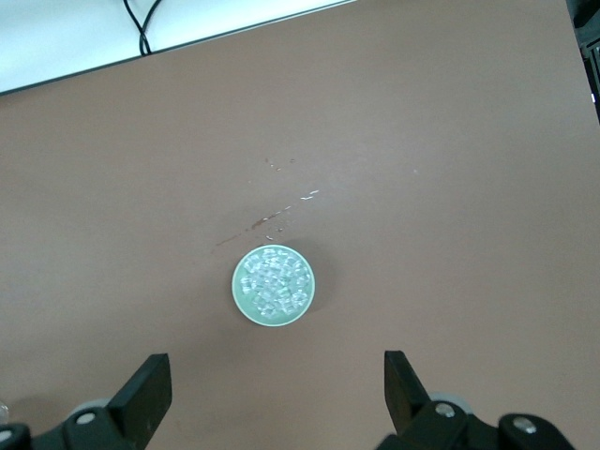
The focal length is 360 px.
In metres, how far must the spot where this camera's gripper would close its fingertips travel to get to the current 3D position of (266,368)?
0.522

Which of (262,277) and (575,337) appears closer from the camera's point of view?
(262,277)

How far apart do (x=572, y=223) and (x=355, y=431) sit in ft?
1.791

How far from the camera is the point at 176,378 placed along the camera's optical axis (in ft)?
2.106

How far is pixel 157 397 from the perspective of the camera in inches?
5.26

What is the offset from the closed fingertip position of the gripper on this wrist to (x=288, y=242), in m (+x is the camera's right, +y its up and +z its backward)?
(-0.014, 0.032, -0.478)

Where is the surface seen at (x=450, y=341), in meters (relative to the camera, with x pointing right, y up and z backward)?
(0.269, -0.209, -0.653)

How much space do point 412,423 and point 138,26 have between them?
28.85 inches

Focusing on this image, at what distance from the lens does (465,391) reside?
25.84 inches

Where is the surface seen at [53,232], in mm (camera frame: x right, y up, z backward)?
(-435, -11, -630)

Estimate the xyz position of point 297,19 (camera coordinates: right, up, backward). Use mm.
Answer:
(-8, 364, -632)

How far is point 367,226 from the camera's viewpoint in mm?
644

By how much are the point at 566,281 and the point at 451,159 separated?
309 millimetres

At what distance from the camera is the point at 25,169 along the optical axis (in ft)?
2.056

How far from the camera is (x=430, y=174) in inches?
25.40

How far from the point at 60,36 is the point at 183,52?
0.696 ft

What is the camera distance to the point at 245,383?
645 mm

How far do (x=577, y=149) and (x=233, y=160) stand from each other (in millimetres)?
618

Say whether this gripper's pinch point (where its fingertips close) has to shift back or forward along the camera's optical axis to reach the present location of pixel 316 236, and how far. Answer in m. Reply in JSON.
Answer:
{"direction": "forward", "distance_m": 0.479}

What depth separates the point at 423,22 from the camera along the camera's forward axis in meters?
0.638

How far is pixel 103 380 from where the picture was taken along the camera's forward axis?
639mm

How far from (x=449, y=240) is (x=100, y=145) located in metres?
0.638

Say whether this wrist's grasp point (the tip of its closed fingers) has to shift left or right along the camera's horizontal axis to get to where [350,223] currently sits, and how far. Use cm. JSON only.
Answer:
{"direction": "right", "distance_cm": 9.6}
